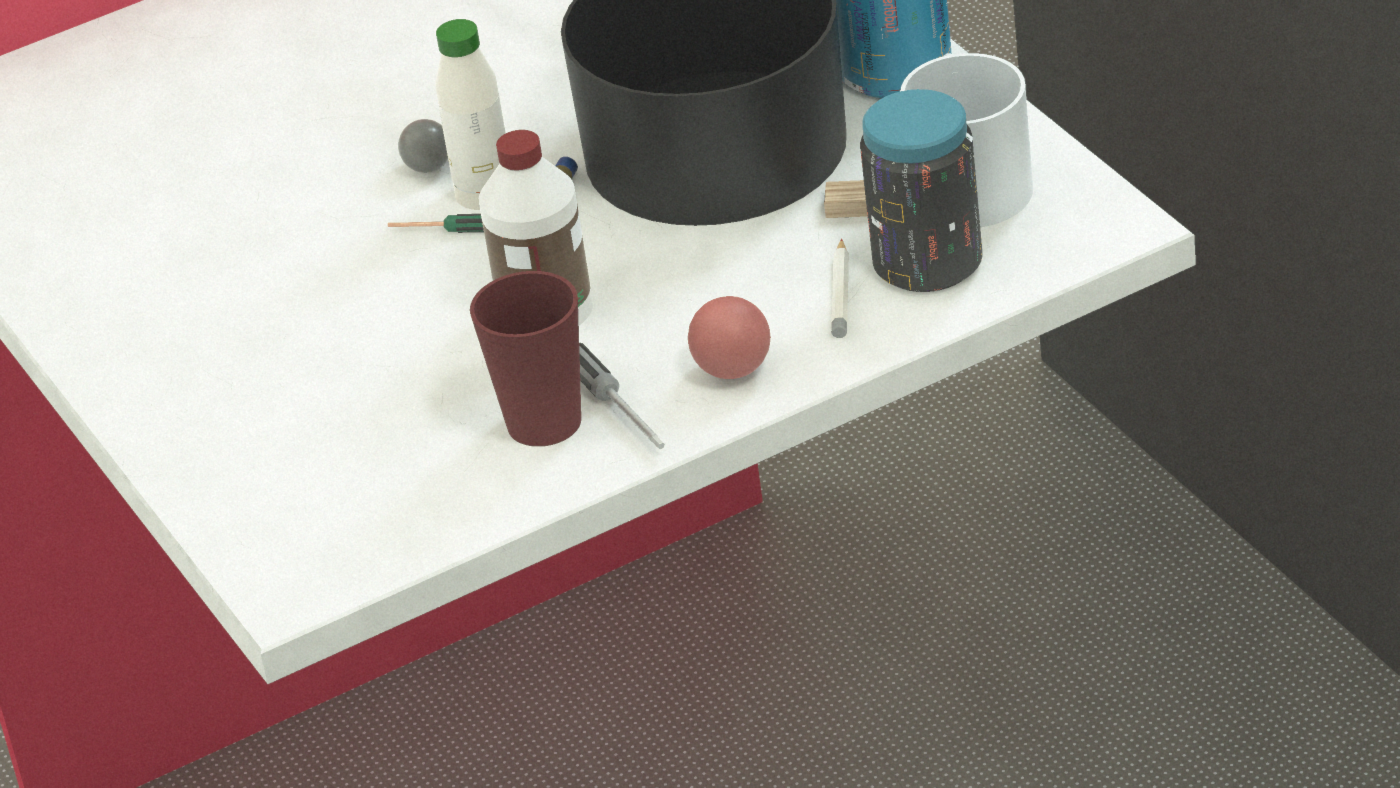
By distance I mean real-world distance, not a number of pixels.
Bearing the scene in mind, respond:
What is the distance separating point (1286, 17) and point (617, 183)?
67.5 cm

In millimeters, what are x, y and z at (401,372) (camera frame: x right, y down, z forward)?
(-208, -15, 2936)

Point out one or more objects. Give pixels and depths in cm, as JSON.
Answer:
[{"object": "block", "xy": [845, 199], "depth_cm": 301.3}]

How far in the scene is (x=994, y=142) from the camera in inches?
116.25

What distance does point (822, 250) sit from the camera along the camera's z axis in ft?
9.819

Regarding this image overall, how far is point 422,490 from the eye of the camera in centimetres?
283.0

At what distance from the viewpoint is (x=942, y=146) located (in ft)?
9.405

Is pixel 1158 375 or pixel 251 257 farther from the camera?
pixel 1158 375

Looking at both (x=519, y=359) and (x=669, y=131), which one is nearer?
(x=519, y=359)

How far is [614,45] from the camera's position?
313.0 centimetres

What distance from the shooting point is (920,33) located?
3.096 metres

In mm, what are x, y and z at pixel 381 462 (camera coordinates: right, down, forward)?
(-216, 46, 2859)

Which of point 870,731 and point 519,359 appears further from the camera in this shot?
point 870,731

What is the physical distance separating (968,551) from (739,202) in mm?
950

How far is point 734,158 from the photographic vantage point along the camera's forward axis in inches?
117.96

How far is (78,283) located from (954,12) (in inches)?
68.75

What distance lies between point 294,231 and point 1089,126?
0.989 metres

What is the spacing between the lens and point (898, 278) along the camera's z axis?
293.3 cm
